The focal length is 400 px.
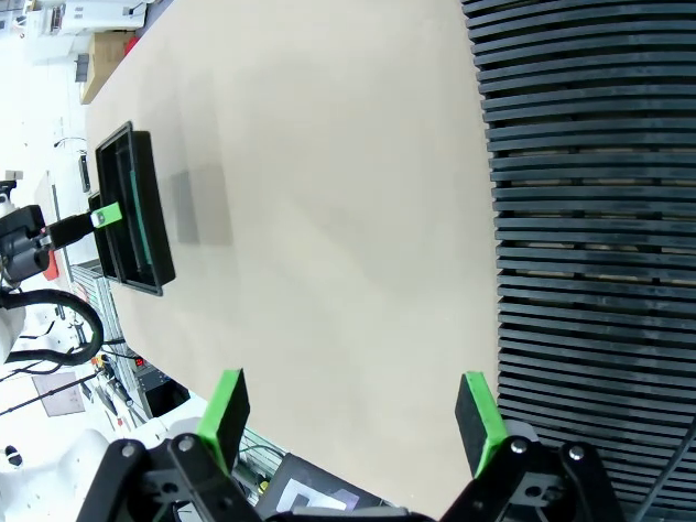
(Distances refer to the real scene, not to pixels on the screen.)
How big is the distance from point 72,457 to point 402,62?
93.2 cm

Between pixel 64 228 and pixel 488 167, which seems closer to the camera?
pixel 488 167

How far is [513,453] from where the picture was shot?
8.2cm

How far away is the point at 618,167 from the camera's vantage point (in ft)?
0.499

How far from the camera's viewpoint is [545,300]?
193 millimetres

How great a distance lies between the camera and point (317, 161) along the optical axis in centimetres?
30.6

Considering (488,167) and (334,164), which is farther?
(334,164)

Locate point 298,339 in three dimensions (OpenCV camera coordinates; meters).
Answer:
(-0.048, 0.077, 0.378)

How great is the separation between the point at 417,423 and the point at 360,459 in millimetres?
103

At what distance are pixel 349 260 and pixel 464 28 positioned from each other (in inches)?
7.46

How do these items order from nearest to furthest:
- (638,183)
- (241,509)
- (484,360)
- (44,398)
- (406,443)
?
(241,509), (638,183), (484,360), (406,443), (44,398)

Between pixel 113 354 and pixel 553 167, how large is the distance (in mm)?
1959

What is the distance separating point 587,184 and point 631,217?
1.11 inches

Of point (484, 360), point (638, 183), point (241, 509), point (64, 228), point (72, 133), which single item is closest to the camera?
point (241, 509)

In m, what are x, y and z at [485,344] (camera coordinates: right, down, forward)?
(0.091, 0.055, 0.246)

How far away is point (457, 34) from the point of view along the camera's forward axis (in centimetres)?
20.6

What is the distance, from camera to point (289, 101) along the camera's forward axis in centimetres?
31.1

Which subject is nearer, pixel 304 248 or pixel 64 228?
pixel 304 248

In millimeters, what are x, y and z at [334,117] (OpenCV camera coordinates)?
(-10, -109, 284)

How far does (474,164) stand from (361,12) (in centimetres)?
13.8

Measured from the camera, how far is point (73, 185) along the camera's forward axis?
2705 millimetres

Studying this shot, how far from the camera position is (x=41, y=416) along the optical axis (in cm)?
222.1

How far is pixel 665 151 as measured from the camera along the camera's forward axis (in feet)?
0.445
